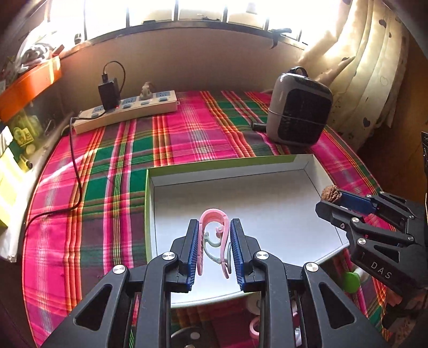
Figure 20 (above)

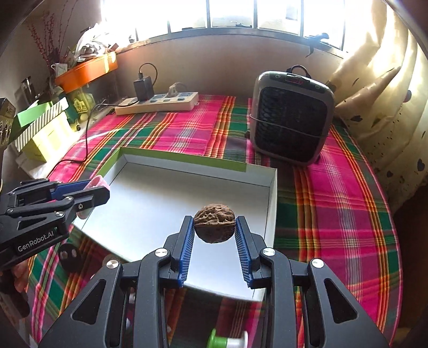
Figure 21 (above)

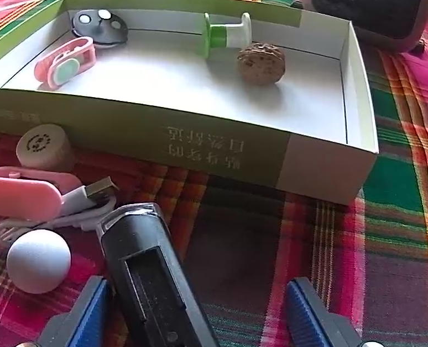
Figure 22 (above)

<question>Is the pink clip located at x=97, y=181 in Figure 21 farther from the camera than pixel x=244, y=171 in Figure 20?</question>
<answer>No.</answer>
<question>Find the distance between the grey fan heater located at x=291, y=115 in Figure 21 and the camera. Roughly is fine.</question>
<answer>7 inches.</answer>
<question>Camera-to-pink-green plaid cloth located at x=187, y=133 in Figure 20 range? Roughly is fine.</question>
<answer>11 inches.</answer>
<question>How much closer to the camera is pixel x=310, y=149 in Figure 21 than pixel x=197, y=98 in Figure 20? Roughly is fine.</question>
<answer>7 inches.</answer>
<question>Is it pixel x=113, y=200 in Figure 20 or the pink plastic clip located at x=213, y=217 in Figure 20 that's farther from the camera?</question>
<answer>Pixel x=113, y=200 in Figure 20.</answer>
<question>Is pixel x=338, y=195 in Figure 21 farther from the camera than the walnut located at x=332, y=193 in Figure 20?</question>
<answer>Yes.</answer>
